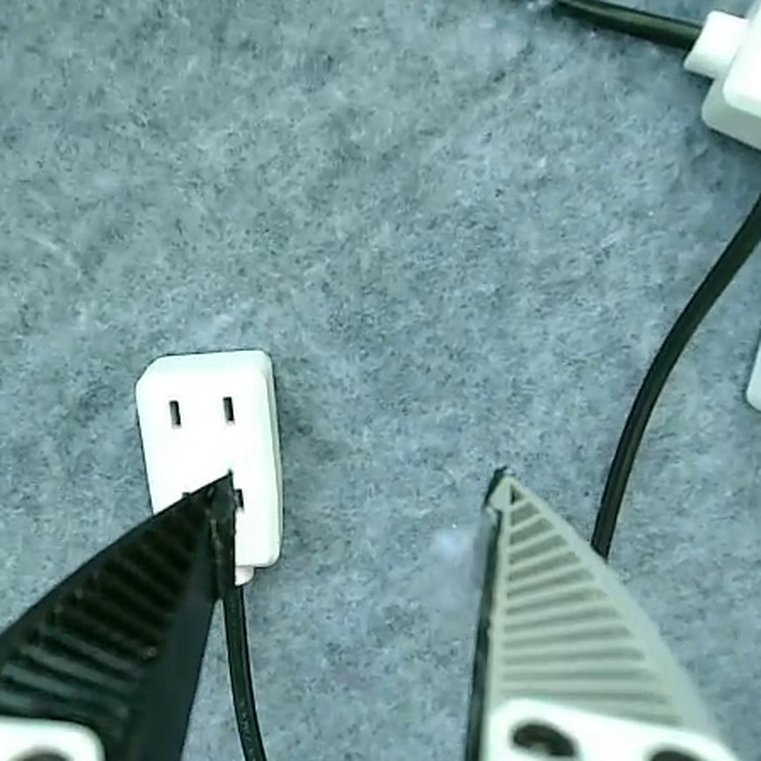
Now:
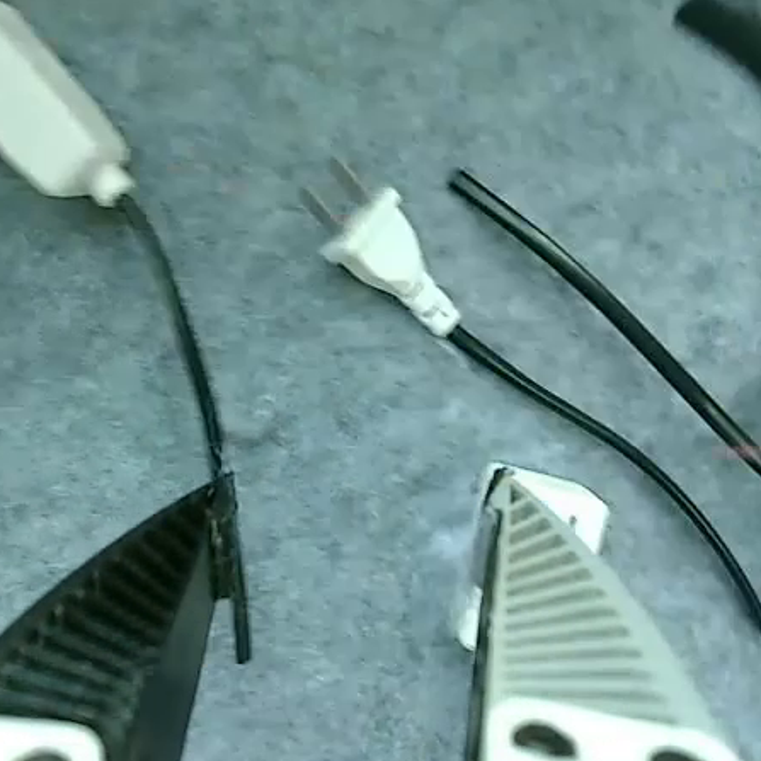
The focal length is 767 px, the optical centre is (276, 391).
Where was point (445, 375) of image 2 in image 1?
[69, 281]
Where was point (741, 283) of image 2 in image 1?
[361, 59]
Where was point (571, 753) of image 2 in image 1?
on the gripper
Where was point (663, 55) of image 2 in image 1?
out of view
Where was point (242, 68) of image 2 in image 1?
out of view
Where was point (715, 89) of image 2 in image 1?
out of view
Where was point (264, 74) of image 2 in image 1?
out of view
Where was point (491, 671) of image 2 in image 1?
on the gripper
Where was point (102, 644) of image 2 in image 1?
on the gripper
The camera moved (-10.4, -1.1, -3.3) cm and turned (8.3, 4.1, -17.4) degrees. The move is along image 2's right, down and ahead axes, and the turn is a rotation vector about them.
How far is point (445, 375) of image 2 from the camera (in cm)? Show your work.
In image 1: (69, 281)
Lens distortion: small
Corrected for the turn = (69, 281) rotated by (-8.3, -4.1, 17.4) degrees = (40, 325)
Disparity in x = 40 - 445 = -405 px
Pixels from centre = 40 - 276 = -236 px
Depth = (focal length * move right - pixels from centre * move ahead) / disparity = (767 * (-10.4) - (-236) * (-3.3)) / (-405) = (-7976.8 - 778.8) / (-405) = -8755.6 / (-405) = 21.6 cm
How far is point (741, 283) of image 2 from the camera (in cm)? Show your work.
In image 1: (361, 59)
Lens distortion: small
Corrected for the turn = (361, 59) rotated by (-8.3, -4.1, 17.4) degrees = (378, 214)
Disparity in x = 378 - 741 = -363 px
Pixels from centre = 378 - 276 = 102 px
Depth = (focal length * move right - pixels from centre * move ahead) / disparity = (767 * (-10.4) - 102 * (-3.3)) / (-363) = (-7976.8 - (-336.6)) / (-363) = -7640.2 / (-363) = 21.0 cm
